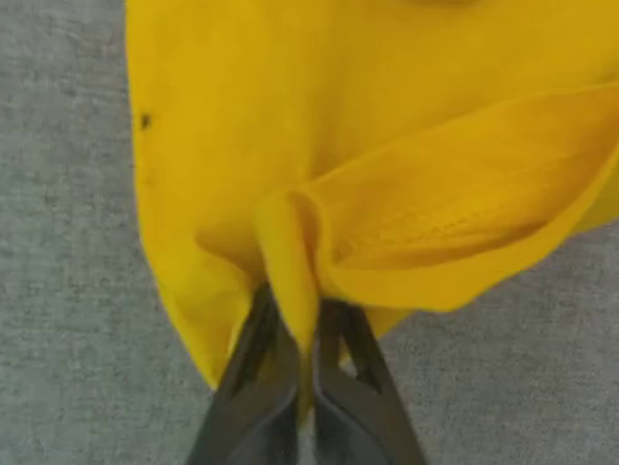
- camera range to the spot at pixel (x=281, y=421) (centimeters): 7.4
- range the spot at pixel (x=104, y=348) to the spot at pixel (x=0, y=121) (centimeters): 4.1
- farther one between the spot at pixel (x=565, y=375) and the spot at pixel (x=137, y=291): spot at pixel (x=565, y=375)
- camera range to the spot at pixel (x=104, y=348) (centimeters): 11.2
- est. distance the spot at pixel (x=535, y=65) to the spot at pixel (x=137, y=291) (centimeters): 8.5
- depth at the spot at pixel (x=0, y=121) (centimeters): 9.9
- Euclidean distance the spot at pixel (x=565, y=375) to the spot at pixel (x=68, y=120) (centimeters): 11.2
